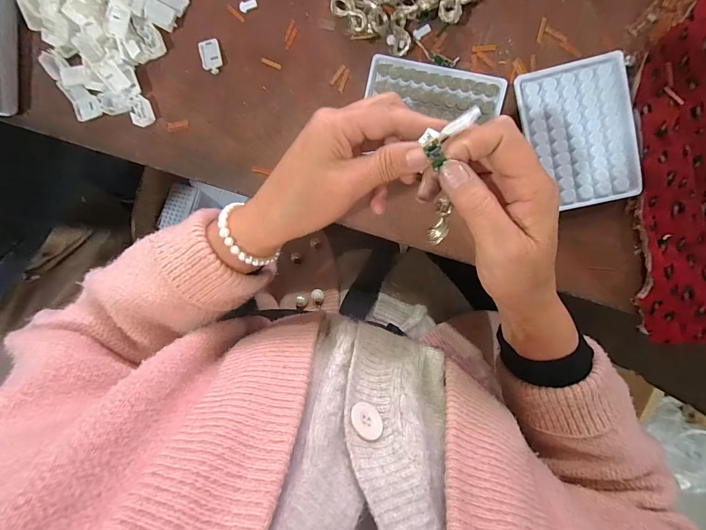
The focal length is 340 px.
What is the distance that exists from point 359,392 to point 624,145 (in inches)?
12.81

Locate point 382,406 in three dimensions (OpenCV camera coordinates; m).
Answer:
(0.022, 0.102, 0.245)

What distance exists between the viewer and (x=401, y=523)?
0.599 ft

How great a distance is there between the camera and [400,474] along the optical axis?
20.4 centimetres

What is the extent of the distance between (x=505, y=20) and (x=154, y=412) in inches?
17.03

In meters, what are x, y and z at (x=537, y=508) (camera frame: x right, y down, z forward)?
(0.112, 0.148, 0.205)

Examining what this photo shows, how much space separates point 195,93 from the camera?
1.153 feet

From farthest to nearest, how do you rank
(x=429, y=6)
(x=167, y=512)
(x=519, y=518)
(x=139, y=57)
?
1. (x=139, y=57)
2. (x=429, y=6)
3. (x=519, y=518)
4. (x=167, y=512)

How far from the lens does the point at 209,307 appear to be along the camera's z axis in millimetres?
276

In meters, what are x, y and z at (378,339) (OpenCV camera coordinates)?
(0.022, 0.063, 0.287)

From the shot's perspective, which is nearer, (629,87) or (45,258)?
(629,87)

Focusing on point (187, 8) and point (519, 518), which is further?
point (187, 8)

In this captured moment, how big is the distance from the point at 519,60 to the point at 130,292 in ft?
1.306

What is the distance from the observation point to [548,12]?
31.5 cm

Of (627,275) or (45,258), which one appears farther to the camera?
(45,258)

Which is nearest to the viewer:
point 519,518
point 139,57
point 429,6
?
point 519,518

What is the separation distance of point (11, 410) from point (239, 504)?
0.569 feet

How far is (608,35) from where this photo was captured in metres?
0.309

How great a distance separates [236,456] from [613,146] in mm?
393

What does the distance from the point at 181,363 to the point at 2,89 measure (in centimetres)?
37.4

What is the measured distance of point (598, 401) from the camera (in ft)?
0.849

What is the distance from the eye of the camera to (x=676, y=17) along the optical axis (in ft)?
0.980

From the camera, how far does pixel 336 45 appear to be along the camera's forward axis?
1.097 feet
